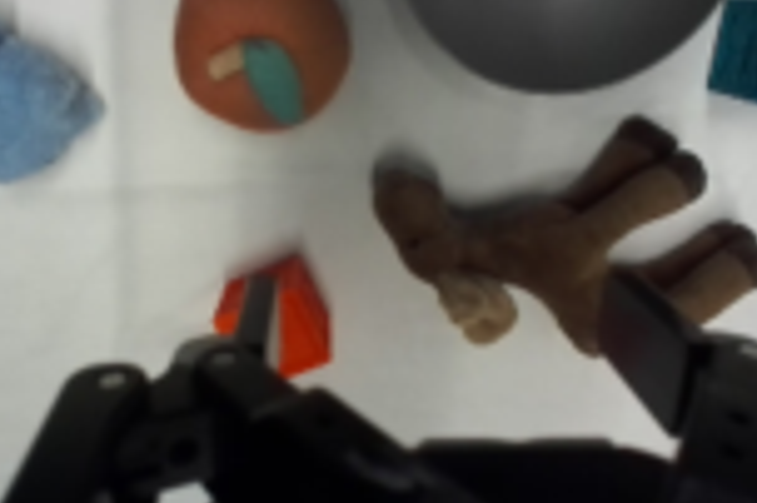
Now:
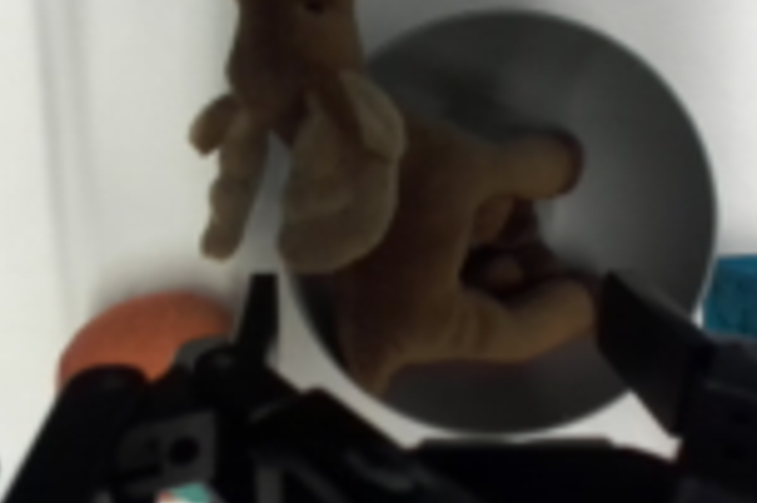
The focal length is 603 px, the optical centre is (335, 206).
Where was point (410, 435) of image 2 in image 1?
[449, 123]
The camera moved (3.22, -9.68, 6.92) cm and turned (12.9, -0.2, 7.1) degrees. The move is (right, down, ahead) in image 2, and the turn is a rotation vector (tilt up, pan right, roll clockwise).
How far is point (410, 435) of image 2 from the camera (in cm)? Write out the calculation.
Match in image 1: (449, 123)
Lens distortion: small
With the camera's turn undone = (449, 123) rotated by (-12.9, 0.2, -7.1) degrees = (448, 246)
Disparity in y = 246 − 435 = -189 px
Pixels from centre = 246 − 206 = 40 px
Depth = (focal length × move down − pixels from centre × move ahead) / disparity = (603 × (-9.68) − 40 × 6.92) / (-189) = (-5837.04 − 276.8) / (-189) = -6113.84 / (-189) = 32.3 cm
